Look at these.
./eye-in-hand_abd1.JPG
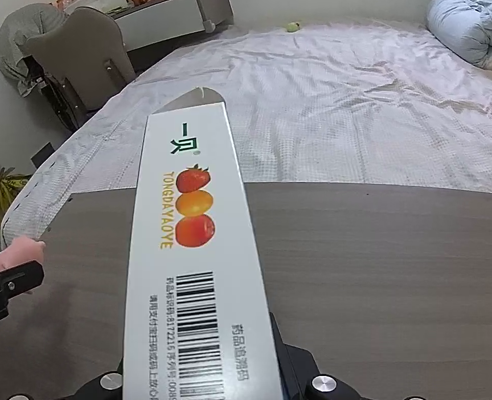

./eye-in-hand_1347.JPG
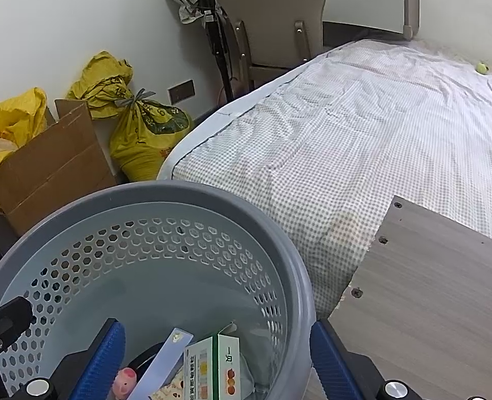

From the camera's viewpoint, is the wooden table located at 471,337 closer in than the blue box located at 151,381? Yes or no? Yes
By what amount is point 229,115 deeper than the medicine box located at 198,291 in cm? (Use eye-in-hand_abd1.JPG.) 54.4
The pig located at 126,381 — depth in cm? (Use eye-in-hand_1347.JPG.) 32.5
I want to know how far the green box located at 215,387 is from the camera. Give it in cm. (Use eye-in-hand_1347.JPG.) 28.6
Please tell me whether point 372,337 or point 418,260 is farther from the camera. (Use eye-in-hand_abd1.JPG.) point 418,260
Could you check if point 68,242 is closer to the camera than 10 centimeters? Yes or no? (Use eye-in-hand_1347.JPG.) No
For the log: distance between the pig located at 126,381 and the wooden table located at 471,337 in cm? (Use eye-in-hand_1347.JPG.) 37.4
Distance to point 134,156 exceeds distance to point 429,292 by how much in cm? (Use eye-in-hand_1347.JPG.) 102.5
